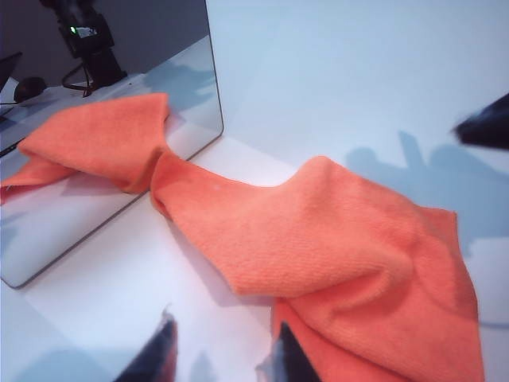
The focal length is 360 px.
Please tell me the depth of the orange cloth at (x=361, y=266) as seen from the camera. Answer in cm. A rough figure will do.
Approx. 22 centimeters
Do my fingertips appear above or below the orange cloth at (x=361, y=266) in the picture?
Below
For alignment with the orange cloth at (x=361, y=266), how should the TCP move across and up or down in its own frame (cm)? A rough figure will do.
7 centimeters right, 7 centimeters down
